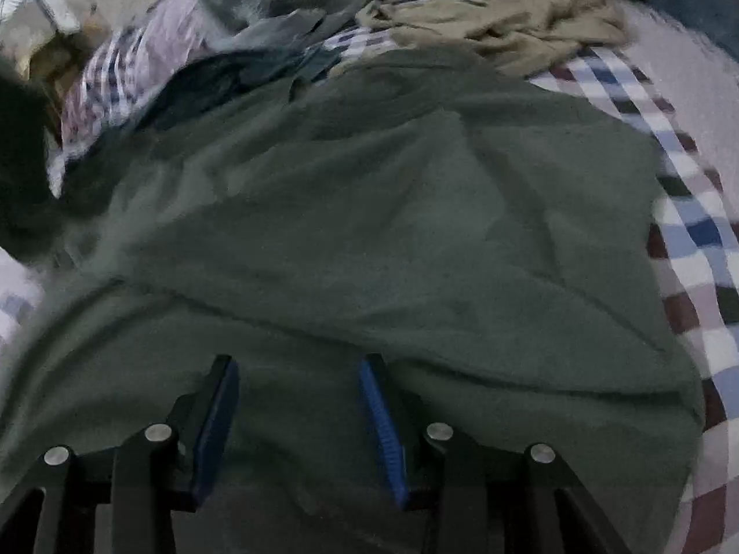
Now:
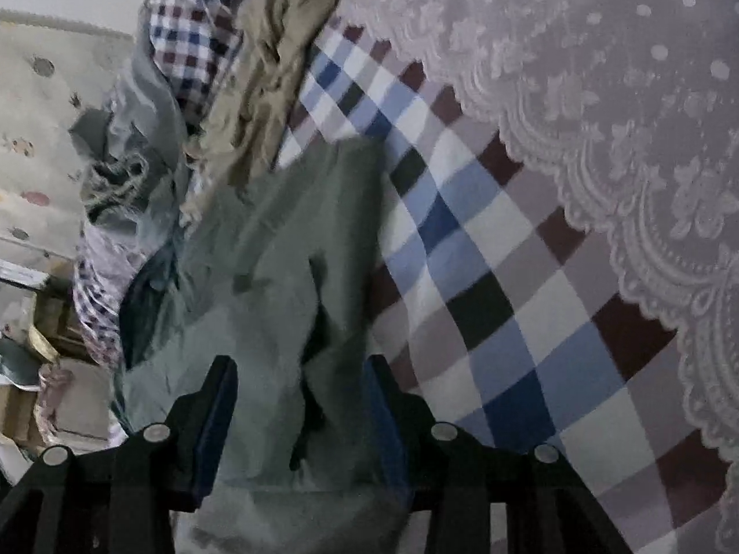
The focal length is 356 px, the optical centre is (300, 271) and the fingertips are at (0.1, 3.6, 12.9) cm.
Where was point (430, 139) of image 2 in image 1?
[700, 185]
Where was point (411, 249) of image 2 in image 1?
[680, 233]
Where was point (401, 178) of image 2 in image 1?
[669, 186]
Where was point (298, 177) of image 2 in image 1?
[570, 108]
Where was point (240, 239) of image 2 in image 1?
[475, 94]
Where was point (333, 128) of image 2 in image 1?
[606, 108]
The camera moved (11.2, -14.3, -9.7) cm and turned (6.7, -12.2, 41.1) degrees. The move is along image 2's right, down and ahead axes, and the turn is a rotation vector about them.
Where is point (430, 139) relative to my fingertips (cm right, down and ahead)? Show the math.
Match in image 1: (700, 185)
Lens distortion: too large to triangulate
Depth by eye ≈ 17.5 cm
Right of the camera ≈ 7.1 cm
Down from the camera ≈ -7.2 cm
From the fingertips = (right, down, depth) − fingertips = (7.1, -7.2, 17.5) − (0.1, 3.6, 12.9) = (7.0, -10.8, 4.6) cm
Is that point where the fingertips would close? no
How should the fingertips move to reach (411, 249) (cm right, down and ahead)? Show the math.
Match in image 1: (680, 233)
Lens distortion: too large to triangulate
Depth by eye ≈ 17.4 cm
Right of the camera ≈ 5.7 cm
Down from the camera ≈ -1.1 cm
From the fingertips = (right, down, depth) − fingertips = (5.7, -1.1, 17.4) − (0.1, 3.6, 12.9) = (5.6, -4.7, 4.5) cm
Is that point where the fingertips would close? no
